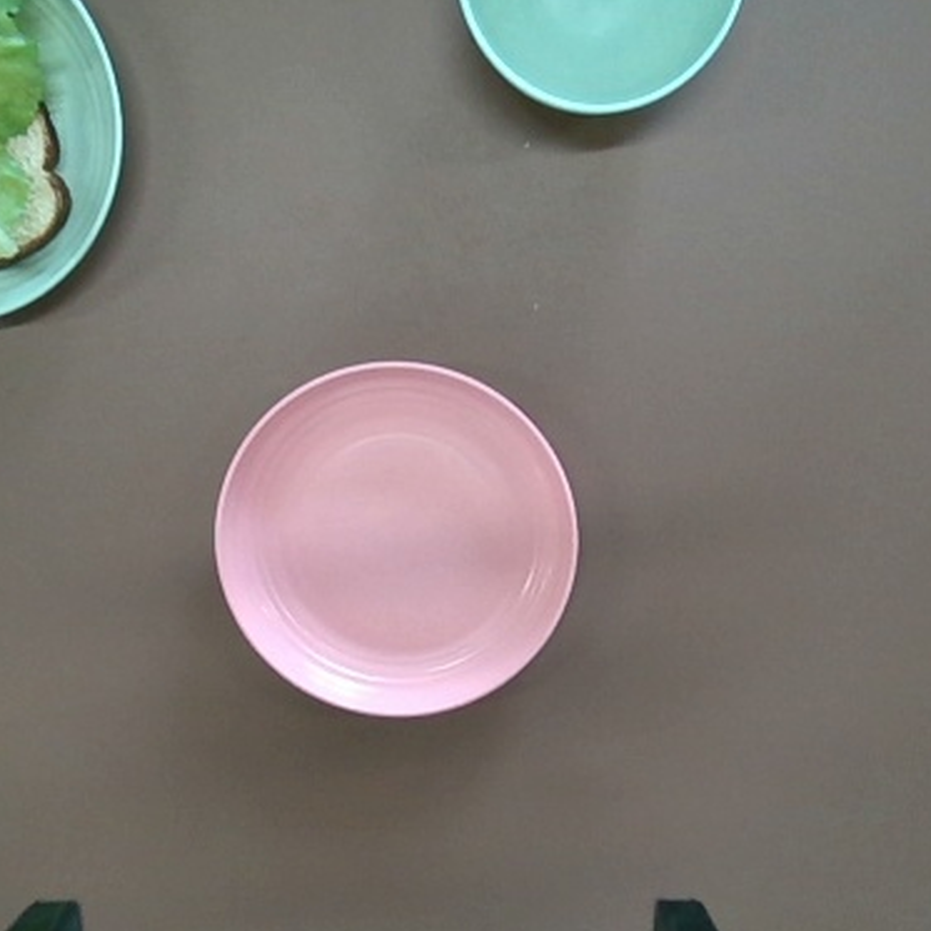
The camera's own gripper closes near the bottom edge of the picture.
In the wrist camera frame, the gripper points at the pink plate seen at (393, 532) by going up.
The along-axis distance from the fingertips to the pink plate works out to 0.393m.
